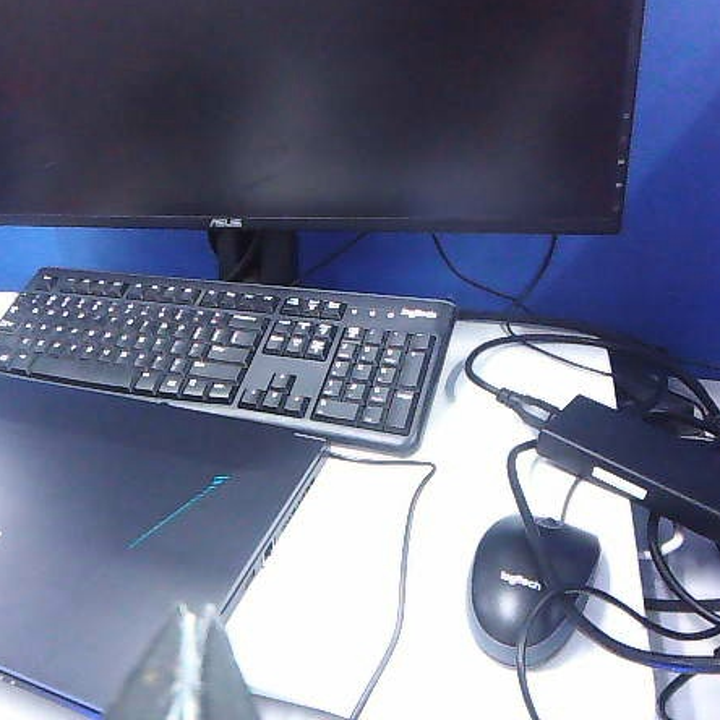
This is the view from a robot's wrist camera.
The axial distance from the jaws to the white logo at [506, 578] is 0.199 m.
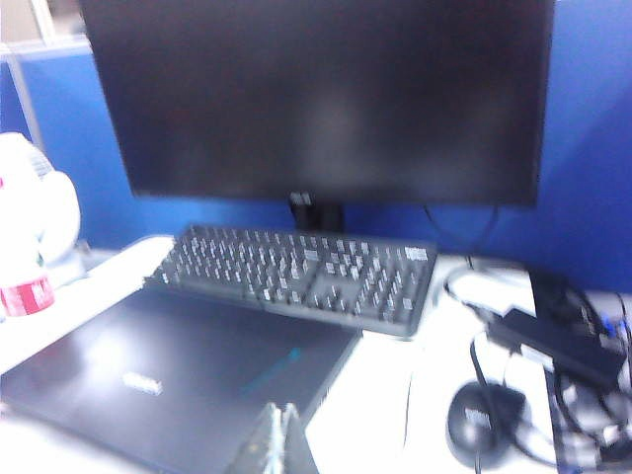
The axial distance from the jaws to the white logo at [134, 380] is 0.259 m.
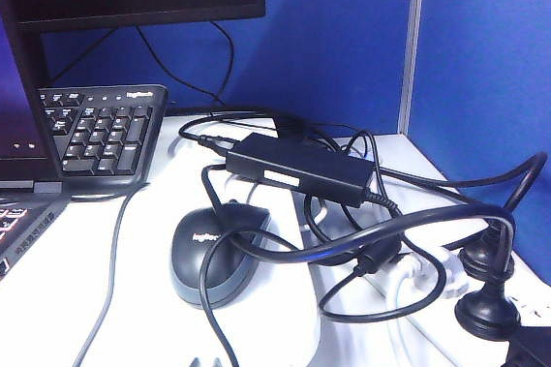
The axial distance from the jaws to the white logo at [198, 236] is 0.157 m.
